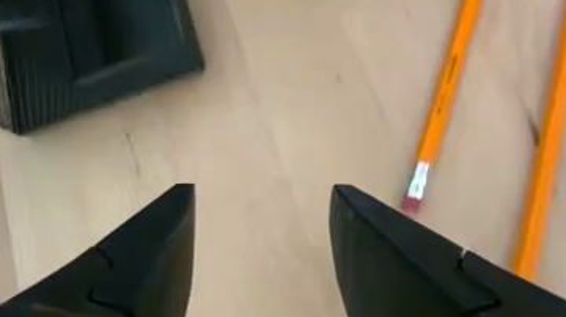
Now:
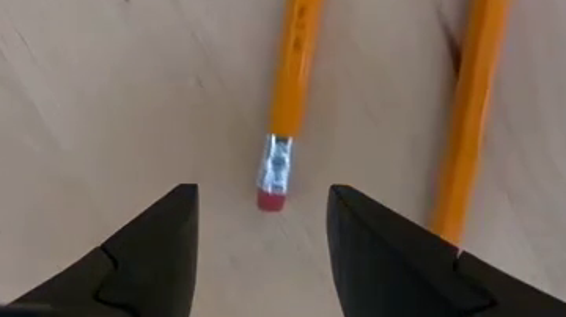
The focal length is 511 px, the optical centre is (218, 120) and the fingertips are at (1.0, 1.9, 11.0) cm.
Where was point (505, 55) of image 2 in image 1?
out of view
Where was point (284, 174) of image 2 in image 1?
[421, 186]
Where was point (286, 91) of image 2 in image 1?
[429, 137]
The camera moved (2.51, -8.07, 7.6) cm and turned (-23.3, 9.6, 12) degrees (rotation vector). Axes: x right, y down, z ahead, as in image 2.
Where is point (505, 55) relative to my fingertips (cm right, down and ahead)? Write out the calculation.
Match in image 1: out of view, so can't triangulate
Depth ≈ 11.4 cm
Right of the camera = (x - centre x) * depth / focal length = (505 - 218) * 11.4 / 511 = 6.4 cm
Down from the camera = (y - centre y) * depth / focal length = (55 - 120) * 11.4 / 511 = -1.5 cm
Offset = (right, down, depth) - fingertips = (6.4, -1.5, 11.4) - (1.0, 1.9, 11.0) = (5.4, -3.4, 0.4) cm
Is that point where the fingertips would close? no
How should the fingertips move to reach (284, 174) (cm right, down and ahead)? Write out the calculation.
Match in image 1: (421, 186)
Lens distortion: small
Corrected for the turn = (421, 186) rotated by (23.3, -9.6, -12) degrees = (321, -58)
Disparity in y = -58 - 174 = -232 px
Pixels from centre = -58 - 120 = -178 px
Depth = (focal length * move down - pixels from centre * move ahead) / disparity = (511 * (-8.07) - (-178) * 7.6) / (-232) = (-4123.77 - (-1352.8)) / (-232) = -2770.97 / (-232) = 11.9 cm
Right of the camera = (x - centre x) * depth / focal length = (284 - 218) * 11.9 / 511 = 1.5 cm
Down from the camera = (y - centre y) * depth / focal length = (174 - 120) * 11.9 / 511 = 1.3 cm
Offset = (right, down, depth) - fingertips = (1.5, 1.3, 11.9) - (1.0, 1.9, 11.0) = (0.5, -0.6, 0.9) cm
Is that point where the fingertips would close? maybe
